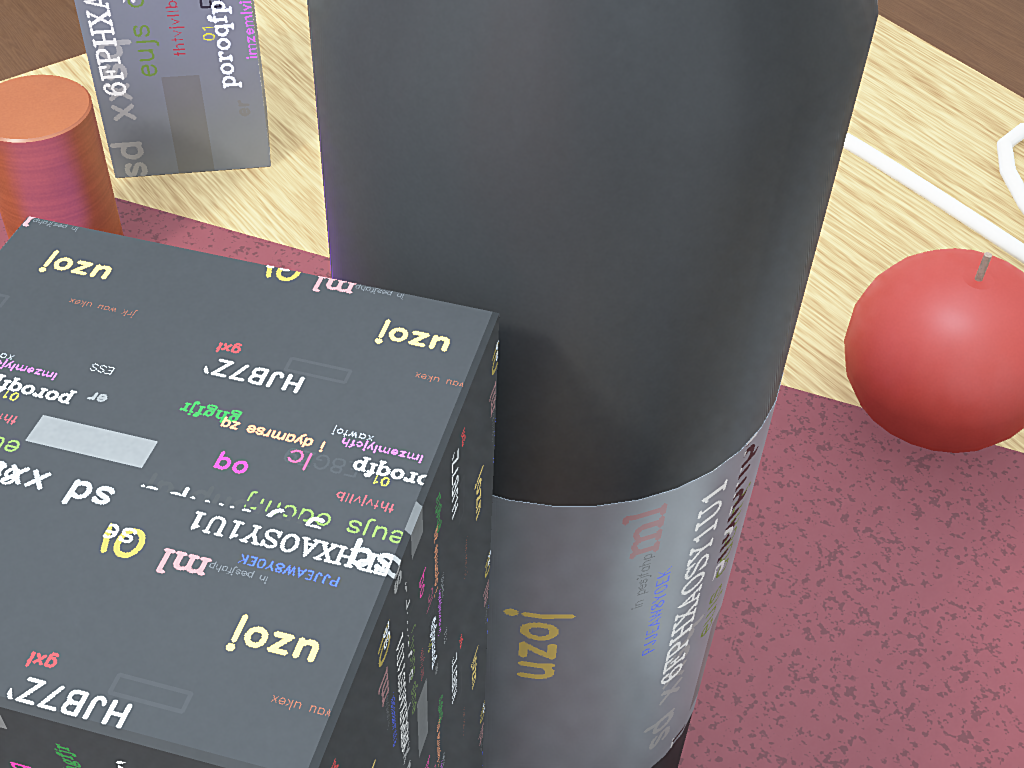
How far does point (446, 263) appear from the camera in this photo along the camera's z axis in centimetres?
19.3

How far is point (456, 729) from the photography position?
230mm

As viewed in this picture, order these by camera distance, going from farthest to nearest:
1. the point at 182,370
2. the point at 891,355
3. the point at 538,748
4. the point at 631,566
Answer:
the point at 891,355
the point at 538,748
the point at 631,566
the point at 182,370

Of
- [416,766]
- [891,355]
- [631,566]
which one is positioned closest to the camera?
[416,766]

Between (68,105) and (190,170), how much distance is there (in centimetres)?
9.2

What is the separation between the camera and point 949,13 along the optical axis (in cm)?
226.7

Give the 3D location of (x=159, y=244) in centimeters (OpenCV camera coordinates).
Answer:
(-5.2, -2.1, 19.0)

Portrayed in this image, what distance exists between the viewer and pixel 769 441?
446 mm

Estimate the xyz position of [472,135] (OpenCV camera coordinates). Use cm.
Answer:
(-0.5, -3.3, 17.4)

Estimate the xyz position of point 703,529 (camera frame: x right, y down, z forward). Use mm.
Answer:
(37, 28, 246)

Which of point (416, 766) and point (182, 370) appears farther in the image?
point (416, 766)

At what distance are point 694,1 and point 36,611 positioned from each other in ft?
0.36

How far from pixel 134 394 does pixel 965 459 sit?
1.125 ft

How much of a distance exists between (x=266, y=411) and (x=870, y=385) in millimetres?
295

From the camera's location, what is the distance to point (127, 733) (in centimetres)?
13.6

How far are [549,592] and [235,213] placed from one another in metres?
0.32

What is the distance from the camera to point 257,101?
0.52m

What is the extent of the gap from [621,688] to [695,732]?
0.10 m

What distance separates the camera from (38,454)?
162 mm

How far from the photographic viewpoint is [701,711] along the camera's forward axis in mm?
373

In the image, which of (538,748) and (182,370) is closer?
(182,370)

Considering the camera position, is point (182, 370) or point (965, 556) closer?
point (182, 370)

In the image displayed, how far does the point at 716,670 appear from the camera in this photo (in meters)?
0.38
